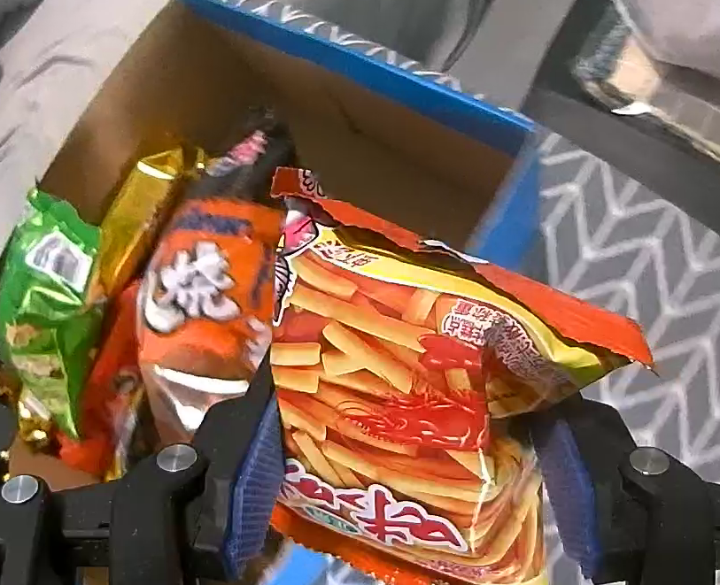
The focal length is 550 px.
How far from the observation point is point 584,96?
1.564 ft

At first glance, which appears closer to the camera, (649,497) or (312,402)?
(649,497)

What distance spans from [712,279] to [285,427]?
0.25 metres

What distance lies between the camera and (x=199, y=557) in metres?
0.07

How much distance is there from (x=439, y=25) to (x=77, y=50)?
0.73 m

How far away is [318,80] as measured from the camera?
0.27 m

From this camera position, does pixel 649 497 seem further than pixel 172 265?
No

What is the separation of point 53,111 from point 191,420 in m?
0.88

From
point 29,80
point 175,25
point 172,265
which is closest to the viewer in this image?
point 172,265

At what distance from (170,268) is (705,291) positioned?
260mm

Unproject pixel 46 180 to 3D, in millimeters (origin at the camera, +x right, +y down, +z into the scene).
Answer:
(-178, -57, 267)

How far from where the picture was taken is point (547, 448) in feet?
0.31

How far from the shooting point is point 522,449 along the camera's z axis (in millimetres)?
101

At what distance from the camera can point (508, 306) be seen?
0.08 meters

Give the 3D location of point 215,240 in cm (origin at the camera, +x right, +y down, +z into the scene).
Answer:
(-5.4, -1.9, 20.0)

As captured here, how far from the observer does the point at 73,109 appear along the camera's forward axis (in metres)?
0.81

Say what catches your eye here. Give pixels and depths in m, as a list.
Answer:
- orange snack bag (435,400): 0.088 m
- gold bag (137,213): 0.298 m
- green bag (46,302): 0.241 m

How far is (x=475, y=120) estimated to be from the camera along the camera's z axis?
20.0cm
